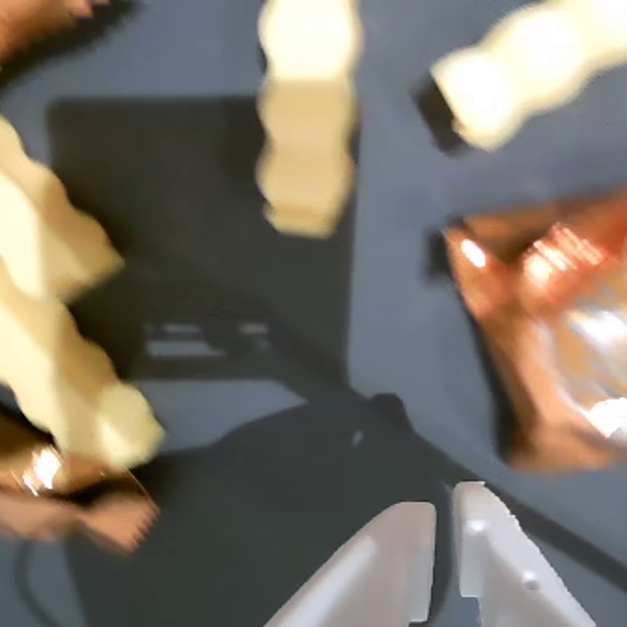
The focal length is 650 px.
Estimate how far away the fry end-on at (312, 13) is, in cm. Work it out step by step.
Actual span ≈ 1.6 cm
Edge pixels: (261, 10), (358, 16)
Span in pixels = √((358 − 261)² + (16 − 10)²) = 97 px
Distance from the camera = focal length × actual span ÷ span in pixels = 650 × 1.6 ÷ 97 = 10.7 cm
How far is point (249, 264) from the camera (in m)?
0.124
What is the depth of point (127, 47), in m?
0.113
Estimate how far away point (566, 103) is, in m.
0.110
